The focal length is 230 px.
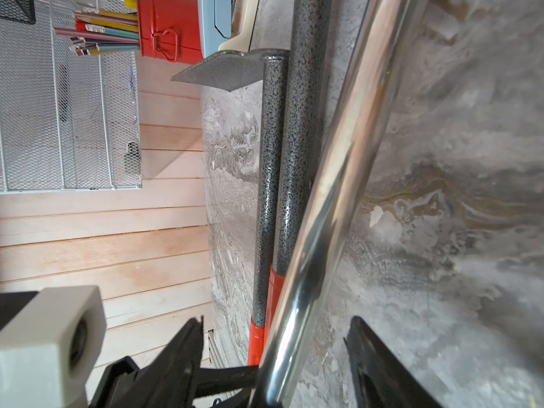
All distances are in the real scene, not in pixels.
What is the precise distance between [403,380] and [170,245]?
0.612 m

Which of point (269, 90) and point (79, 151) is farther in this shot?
point (79, 151)

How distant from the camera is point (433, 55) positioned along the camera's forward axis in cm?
9.4

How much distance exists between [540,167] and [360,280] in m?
0.094

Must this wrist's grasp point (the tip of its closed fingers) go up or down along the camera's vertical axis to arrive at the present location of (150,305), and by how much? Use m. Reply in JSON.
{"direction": "down", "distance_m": 0.187}

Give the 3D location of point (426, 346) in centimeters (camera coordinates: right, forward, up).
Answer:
(7.3, 10.7, -6.3)

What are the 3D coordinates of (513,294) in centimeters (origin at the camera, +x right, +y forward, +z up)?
(8.4, 7.8, -2.9)

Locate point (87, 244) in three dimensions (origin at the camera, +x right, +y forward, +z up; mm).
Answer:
(-411, 518, -85)

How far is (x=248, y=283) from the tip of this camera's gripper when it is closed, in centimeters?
23.4

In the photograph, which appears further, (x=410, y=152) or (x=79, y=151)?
(x=79, y=151)

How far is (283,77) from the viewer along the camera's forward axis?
15.3 centimetres

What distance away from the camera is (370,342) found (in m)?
0.075

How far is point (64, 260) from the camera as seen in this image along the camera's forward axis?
0.501 meters

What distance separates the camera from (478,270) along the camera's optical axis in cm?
8.6

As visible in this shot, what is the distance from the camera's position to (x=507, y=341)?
80mm

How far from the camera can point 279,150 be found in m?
0.169

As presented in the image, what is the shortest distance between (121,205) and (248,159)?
1.338 ft

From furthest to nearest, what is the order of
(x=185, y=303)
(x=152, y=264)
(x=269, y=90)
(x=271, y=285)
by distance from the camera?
(x=185, y=303), (x=152, y=264), (x=271, y=285), (x=269, y=90)

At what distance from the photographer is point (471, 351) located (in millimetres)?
90

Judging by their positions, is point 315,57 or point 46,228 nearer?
point 315,57

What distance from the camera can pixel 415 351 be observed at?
0.366ft

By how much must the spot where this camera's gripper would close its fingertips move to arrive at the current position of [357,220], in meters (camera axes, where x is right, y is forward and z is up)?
(0.050, 0.043, 0.040)

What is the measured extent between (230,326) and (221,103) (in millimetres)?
373

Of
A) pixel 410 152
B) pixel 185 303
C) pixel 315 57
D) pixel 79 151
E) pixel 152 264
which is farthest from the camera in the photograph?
pixel 185 303

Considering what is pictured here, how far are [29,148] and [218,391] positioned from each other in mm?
567

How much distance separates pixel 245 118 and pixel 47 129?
0.438m

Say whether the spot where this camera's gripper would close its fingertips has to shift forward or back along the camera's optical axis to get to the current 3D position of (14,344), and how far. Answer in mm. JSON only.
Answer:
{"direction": "back", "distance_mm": 26}
